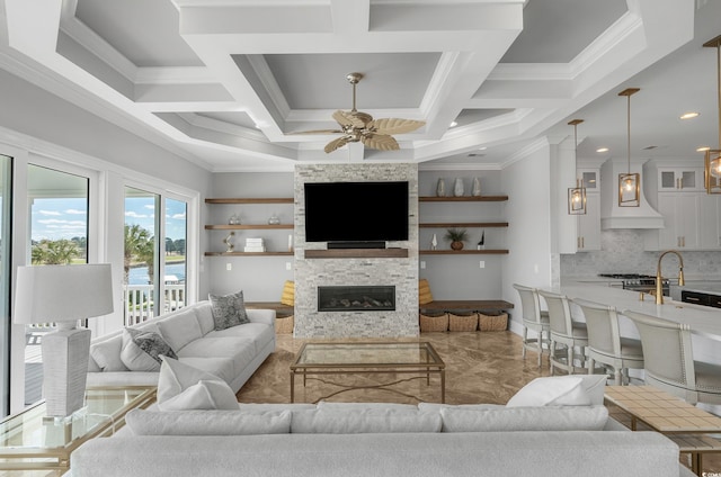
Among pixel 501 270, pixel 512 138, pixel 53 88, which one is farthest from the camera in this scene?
pixel 501 270

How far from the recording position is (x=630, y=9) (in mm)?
2373

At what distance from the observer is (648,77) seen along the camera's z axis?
10.2ft

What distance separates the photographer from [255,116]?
12.3 feet

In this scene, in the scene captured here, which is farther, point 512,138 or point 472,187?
point 472,187

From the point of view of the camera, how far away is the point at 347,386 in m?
3.76

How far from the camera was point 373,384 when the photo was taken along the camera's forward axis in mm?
3803

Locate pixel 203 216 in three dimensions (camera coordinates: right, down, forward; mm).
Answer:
(-2514, -351, 6164)

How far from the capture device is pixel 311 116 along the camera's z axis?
4.38 m

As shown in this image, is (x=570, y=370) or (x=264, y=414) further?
(x=570, y=370)

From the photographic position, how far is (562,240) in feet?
16.2

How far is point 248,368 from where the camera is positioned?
3.82 meters

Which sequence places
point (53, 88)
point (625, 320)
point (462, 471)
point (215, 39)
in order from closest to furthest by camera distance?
point (462, 471), point (215, 39), point (53, 88), point (625, 320)

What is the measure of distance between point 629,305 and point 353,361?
2.52 meters

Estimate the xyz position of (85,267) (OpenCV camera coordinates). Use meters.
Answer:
(-1.49, 0.16, 2.08)

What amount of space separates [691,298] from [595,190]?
2.00 metres

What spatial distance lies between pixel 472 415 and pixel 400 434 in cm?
35

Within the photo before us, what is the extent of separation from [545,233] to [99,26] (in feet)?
16.3

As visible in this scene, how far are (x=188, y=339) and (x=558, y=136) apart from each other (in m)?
4.82

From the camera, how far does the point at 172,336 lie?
11.8 feet

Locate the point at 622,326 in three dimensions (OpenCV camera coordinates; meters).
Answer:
(2.60, 0.88, 3.82)

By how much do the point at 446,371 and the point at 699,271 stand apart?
17.0 ft

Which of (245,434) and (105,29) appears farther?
(105,29)
